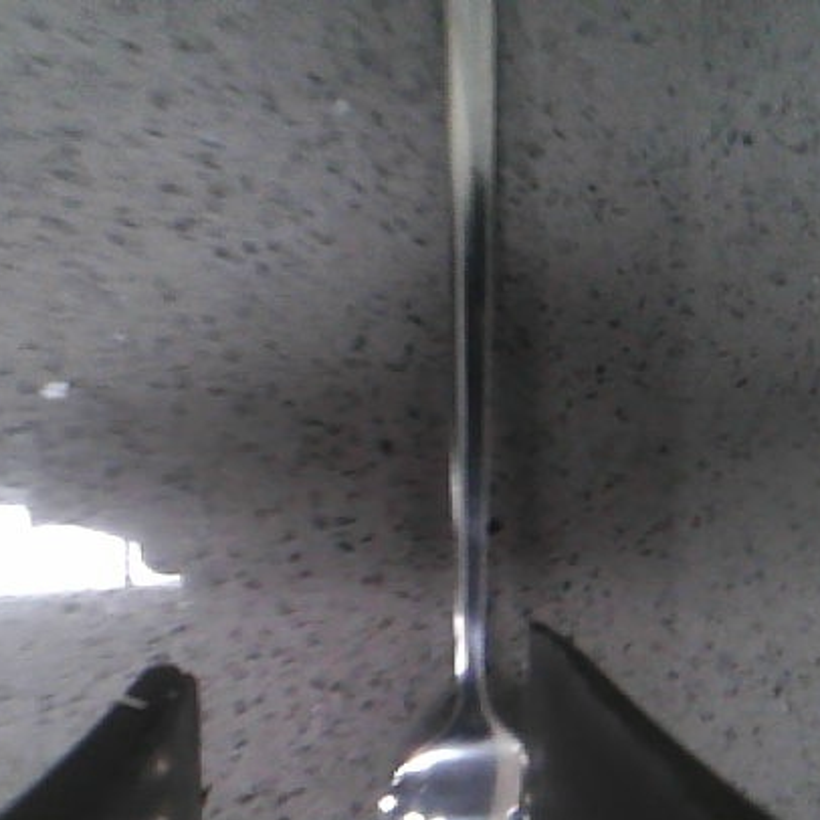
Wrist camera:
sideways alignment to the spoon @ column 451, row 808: right: 1.7 centimetres
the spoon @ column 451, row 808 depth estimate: 20.4 centimetres
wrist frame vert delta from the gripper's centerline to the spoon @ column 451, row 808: down: 6.7 centimetres
